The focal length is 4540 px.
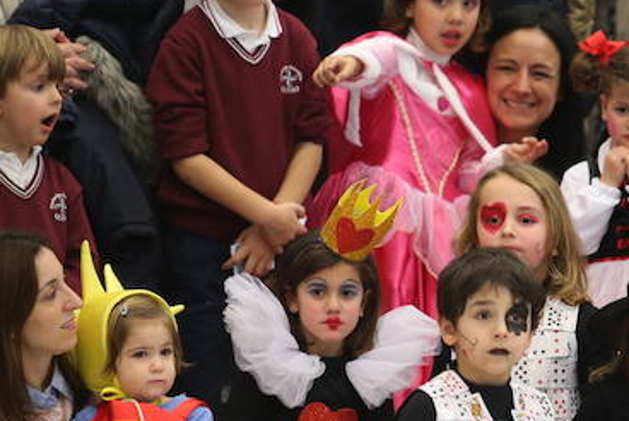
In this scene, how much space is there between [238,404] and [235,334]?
21 cm

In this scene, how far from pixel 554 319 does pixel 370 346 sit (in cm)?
57

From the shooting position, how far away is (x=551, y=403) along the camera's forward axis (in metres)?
12.6

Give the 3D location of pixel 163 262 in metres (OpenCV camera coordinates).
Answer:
(-0.45, 0.15, 13.49)

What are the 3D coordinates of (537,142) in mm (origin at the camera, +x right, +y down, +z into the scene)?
(685, -207, 13914)

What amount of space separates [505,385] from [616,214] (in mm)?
2045

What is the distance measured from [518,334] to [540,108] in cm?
298

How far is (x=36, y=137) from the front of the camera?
490 inches

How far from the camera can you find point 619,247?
13.5 m

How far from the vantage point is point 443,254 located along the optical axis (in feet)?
44.7

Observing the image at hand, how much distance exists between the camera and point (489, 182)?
12967 mm

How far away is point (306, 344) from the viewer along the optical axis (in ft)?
40.6

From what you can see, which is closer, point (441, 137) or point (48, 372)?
point (48, 372)

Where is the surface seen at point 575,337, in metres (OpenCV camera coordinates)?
(0.73, 0.36, 12.71)

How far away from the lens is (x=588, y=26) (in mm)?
15577

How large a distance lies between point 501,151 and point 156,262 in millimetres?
1273

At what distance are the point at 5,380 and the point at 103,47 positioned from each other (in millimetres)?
2480

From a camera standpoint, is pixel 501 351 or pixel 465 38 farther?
pixel 465 38

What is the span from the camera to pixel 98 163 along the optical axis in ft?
42.6

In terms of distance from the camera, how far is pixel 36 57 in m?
12.3
